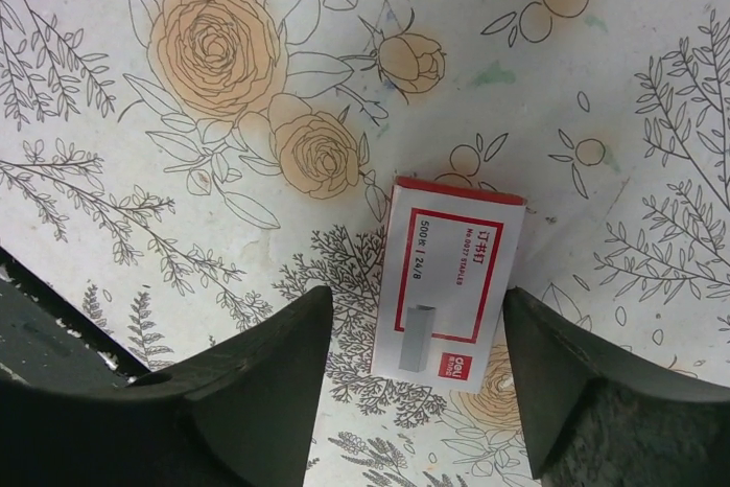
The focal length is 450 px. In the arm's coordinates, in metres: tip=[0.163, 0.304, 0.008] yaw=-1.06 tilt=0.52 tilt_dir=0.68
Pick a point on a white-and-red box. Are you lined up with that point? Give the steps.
White-and-red box: pixel (453, 225)
Going straight down, the gripper lands at: (417, 296)
Offset right in the image ≈ 0.012 m
Offset up in the image ≈ 0.027 m
Image right, in the arm's axes = (cos(yaw), sin(yaw)) = (cos(-1.06), sin(-1.06)) = (0.489, -0.872)
Image up, in the arm's axes = (-sin(yaw), cos(yaw)) = (0.872, 0.489)
Move = offset right × image right + offset up × image up = 0.012 × (0.489, -0.872) + 0.027 × (0.872, 0.489) = (0.029, 0.003) m
Target = tip + move = (0.163, 0.304) + (0.029, 0.003) = (0.192, 0.307) m
Length of the move = √(0.029² + 0.003²) = 0.029 m
Lined up (within 0.02 m)? 0.029 ≥ 0.02, so no
